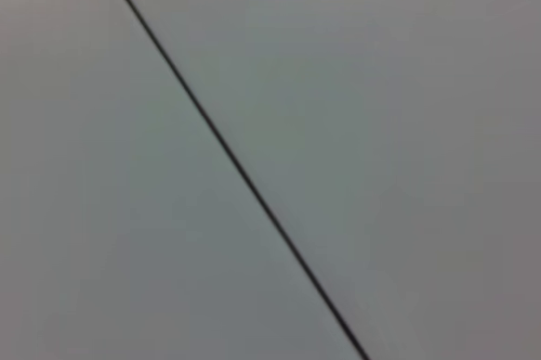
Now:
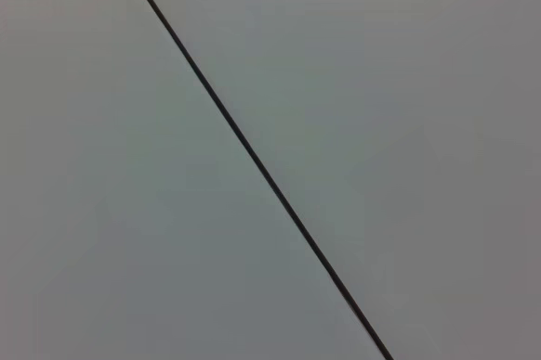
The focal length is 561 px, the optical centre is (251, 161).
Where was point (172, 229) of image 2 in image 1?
[171, 274]
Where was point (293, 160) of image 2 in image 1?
[290, 205]
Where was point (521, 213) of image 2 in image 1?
[516, 264]
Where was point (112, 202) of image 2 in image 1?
[112, 246]
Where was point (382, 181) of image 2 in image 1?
[378, 228]
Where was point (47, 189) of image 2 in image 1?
[50, 232]
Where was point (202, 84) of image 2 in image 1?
[202, 129]
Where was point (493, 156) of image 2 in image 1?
[487, 205]
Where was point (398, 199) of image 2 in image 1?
[394, 247]
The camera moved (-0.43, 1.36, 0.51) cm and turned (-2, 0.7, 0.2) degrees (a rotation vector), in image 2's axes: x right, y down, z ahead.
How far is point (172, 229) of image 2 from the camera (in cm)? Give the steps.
Match in image 1: (171, 274)
Lens distortion: small
Without the rotation = (171, 274) rotated by (2, -0.7, -0.2) degrees = (165, 254)
Shift in y = 254 − 229 = 25 px
Pixels from centre = 254 − 161 = 93 px
Depth = (focal length × move down − pixels from centre × move ahead) ÷ shift = (561 × 1.36 − 93 × 0.51) ÷ 25 = (762.96 − 47.43) ÷ 25 = 715.53 ÷ 25 = 28.6 cm
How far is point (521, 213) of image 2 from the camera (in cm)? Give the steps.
Match in image 1: (516, 264)
Lens distortion: small
Without the rotation = (516, 264) rotated by (2, -0.7, -0.2) degrees = (506, 242)
Shift in y = 242 − 213 = 29 px
Pixels from centre = 242 − 161 = 81 px
Depth = (focal length × move down − pixels from centre × move ahead) ÷ shift = (561 × 1.36 − 81 × 0.51) ÷ 29 = (762.96 − 41.31) ÷ 29 = 721.65 ÷ 29 = 24.9 cm
